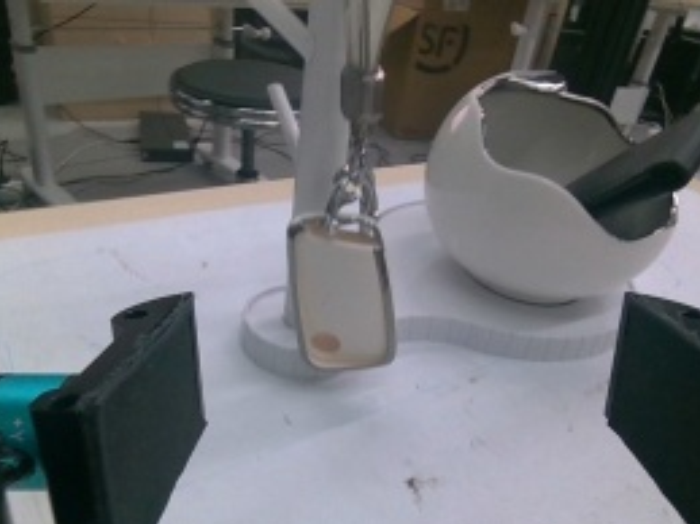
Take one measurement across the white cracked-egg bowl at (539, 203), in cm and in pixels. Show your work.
Actual size ≈ 12.3 cm
Opposite edges: (455, 109), (627, 281)
Apparent size = √((627 − 455)² + (281 − 109)²) = 243 px
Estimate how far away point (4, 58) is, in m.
2.09
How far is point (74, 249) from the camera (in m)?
0.33
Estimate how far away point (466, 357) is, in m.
0.30
